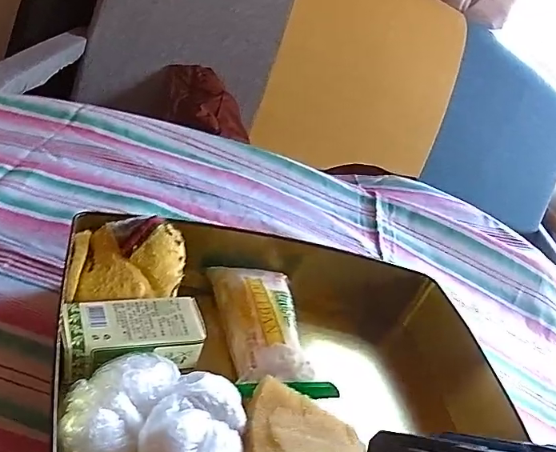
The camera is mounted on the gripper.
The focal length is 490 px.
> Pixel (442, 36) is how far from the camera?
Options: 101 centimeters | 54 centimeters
101 centimeters
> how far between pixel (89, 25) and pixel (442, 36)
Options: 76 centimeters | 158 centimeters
76 centimeters
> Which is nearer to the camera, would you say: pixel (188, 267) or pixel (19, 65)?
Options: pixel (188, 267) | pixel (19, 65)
pixel (188, 267)
